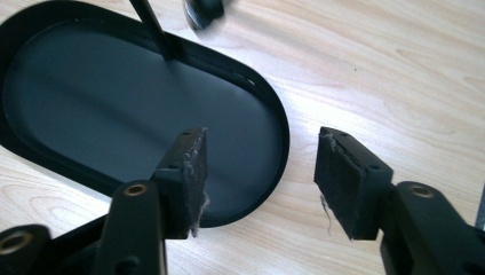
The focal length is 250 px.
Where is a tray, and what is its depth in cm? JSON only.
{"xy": [269, 115], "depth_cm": 24.8}
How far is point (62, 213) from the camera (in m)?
0.233
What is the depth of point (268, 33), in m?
0.264
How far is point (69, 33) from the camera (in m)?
0.261
